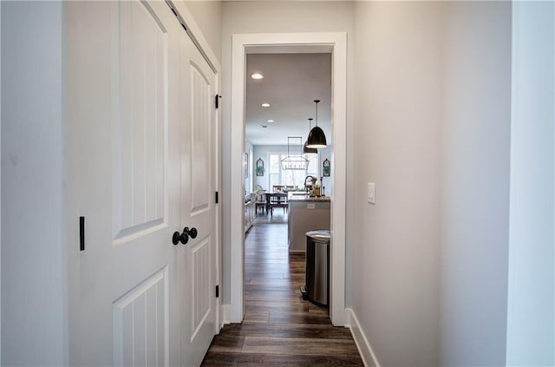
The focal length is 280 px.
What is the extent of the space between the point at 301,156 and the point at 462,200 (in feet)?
35.9

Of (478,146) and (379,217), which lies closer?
(478,146)

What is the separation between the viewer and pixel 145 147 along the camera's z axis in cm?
105

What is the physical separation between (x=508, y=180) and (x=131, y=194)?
1088mm

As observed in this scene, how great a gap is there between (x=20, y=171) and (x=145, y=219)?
0.46 meters

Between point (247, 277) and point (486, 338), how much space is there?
288 centimetres

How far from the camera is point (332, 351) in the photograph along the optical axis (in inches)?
75.3

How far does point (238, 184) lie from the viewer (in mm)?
2238

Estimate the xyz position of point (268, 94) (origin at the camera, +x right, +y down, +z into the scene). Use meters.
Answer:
(-0.16, -1.59, 4.96)

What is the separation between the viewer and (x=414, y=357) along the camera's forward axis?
1.19 metres

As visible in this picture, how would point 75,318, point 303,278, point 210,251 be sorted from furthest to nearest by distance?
point 303,278
point 210,251
point 75,318

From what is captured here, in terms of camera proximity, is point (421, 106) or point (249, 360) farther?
point (249, 360)

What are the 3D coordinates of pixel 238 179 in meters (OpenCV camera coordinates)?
(-0.31, -0.03, 2.24)

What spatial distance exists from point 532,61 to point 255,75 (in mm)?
3768

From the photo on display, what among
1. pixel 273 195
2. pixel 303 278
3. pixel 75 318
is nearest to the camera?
pixel 75 318

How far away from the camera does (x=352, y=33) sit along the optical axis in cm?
219

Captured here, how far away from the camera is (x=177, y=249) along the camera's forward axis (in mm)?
1365

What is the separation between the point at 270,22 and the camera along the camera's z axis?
2229mm

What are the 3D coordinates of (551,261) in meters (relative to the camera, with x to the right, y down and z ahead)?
(0.55, 0.16, 0.56)

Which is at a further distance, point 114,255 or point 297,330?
point 297,330

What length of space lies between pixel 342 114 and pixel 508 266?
1.70m

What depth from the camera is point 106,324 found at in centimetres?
84

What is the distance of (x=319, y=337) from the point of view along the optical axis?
2.09 metres
